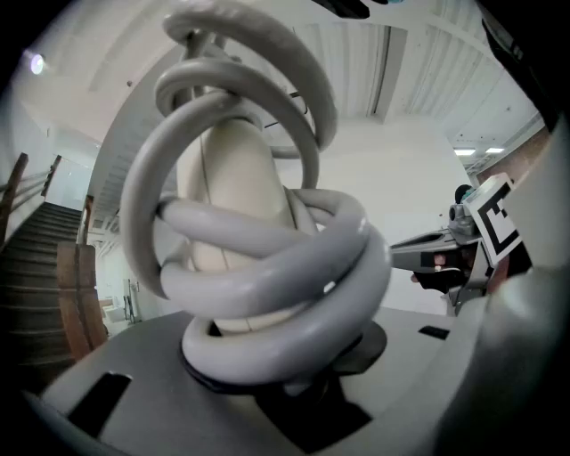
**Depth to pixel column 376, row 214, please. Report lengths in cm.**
105.8

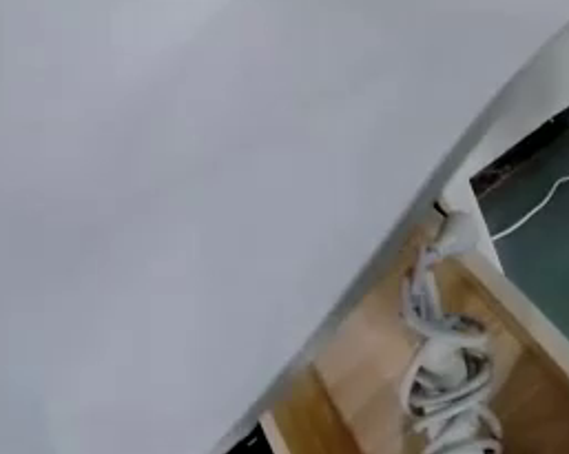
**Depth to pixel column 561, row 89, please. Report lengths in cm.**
84.9

